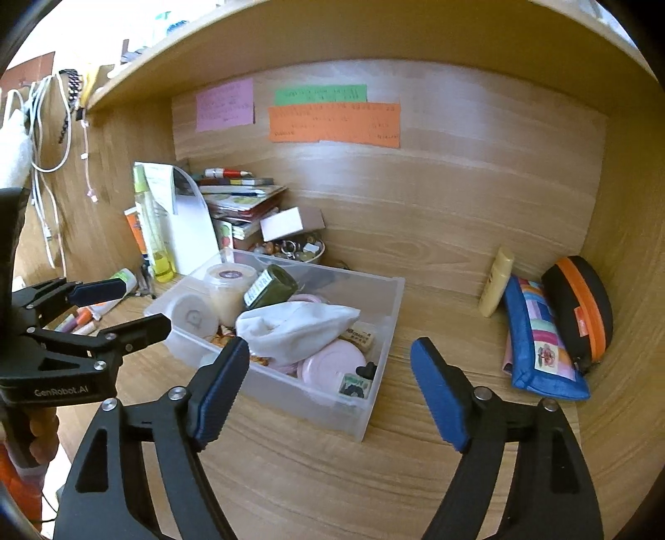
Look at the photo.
| the spot at [478, 358] range from camera | 0.272 metres |
| camera-to-spot at [179, 219] distance | 0.369 metres |
| lens-to-spot at [274, 381] distance | 0.185 metres |
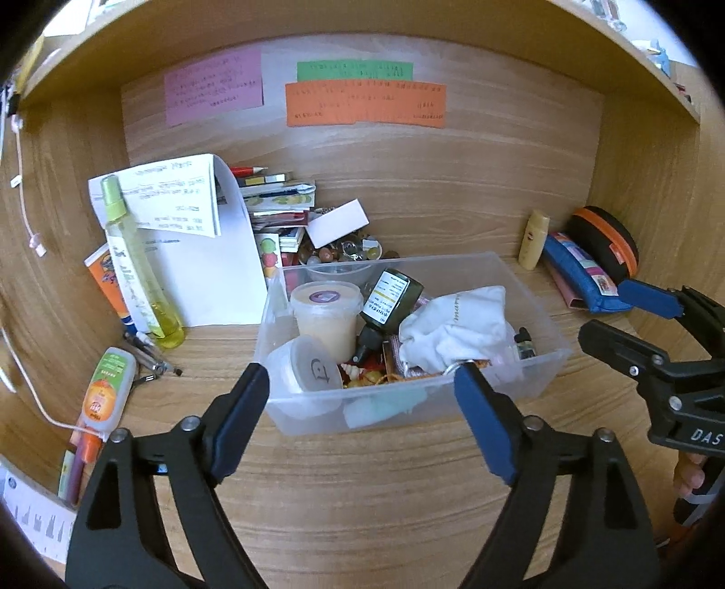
| the spot at [384, 75] range from camera | 0.272 metres |
| camera-to-spot at [513, 209] distance | 0.400 metres |
| lens-to-spot at [143, 247] distance | 0.228 metres |
